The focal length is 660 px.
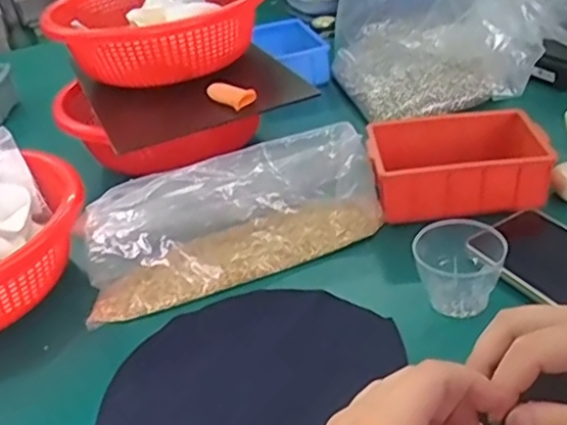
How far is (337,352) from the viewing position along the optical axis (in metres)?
0.442

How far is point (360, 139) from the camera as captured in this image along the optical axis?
0.564 m

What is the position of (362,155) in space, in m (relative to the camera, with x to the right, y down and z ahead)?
(0.068, -0.049, 0.566)

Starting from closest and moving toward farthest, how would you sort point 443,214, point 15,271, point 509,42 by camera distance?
point 15,271
point 443,214
point 509,42

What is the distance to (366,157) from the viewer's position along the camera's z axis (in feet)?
1.854

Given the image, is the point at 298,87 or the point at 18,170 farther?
the point at 298,87

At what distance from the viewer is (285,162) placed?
0.555 metres

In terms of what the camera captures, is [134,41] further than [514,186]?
Yes

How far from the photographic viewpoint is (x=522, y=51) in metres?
0.621

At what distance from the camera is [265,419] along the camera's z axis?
404 millimetres

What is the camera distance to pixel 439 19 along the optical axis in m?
0.708

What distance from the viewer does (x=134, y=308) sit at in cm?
51.0

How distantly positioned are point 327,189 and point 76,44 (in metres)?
0.298

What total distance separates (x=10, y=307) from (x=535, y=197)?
0.418 metres

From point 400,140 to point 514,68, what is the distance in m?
0.142

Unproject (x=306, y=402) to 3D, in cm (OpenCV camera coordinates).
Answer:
(1.5, 11.8, 40.8)

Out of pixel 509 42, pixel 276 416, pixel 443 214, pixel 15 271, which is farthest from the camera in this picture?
pixel 509 42

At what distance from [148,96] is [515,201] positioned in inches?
14.90

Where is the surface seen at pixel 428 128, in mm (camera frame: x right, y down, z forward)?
(134, -78, 601)

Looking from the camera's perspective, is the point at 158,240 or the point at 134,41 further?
the point at 134,41

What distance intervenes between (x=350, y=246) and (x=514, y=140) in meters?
0.177

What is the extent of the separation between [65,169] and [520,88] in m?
0.424

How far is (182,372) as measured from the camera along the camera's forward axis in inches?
17.47
